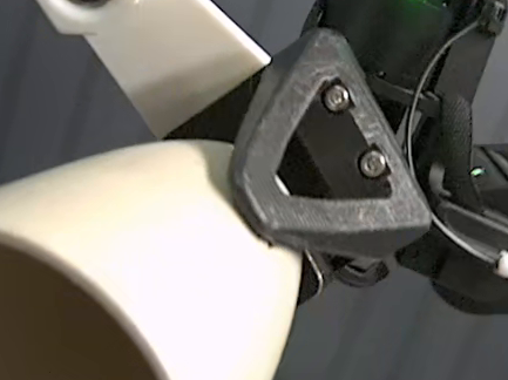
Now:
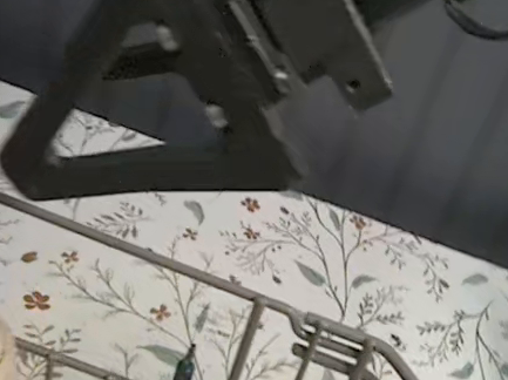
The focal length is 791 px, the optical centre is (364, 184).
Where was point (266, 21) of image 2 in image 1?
moved
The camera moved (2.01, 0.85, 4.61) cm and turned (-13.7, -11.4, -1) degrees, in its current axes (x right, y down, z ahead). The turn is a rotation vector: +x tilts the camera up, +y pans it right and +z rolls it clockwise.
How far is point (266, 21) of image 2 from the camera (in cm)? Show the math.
Same point in image 1: it moved, so can't triangulate
Depth ≈ 19.7 cm
